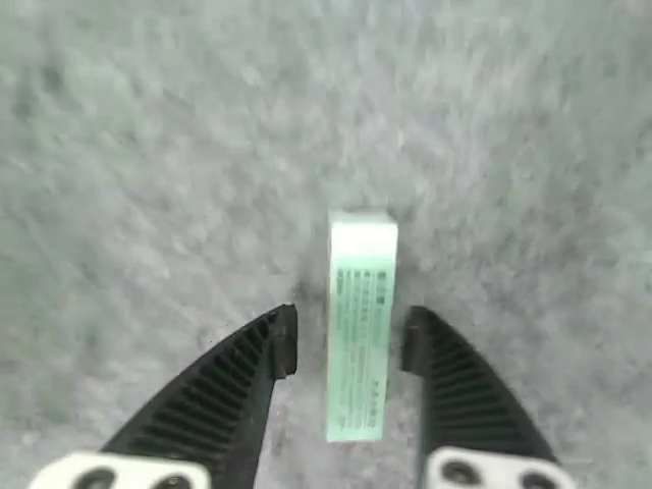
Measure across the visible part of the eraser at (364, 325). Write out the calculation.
True size: about 1.6 cm
Opposite edges: (328, 325), (390, 326)
Size in the image = sqrt((390 - 328)^2 + (326 - 325)^2) = 62 px
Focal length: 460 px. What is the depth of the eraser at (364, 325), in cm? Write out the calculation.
Depth = focal length * true size / size in the image = 460 * 1.6 / 62 = 11.9 cm
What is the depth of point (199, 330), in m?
0.128
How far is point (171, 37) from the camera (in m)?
0.110
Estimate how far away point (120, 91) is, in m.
0.111
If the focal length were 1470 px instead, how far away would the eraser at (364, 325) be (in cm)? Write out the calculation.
Depth = focal length * true size / size in the image = 1470 * 1.6 / 62 = 37.9 cm
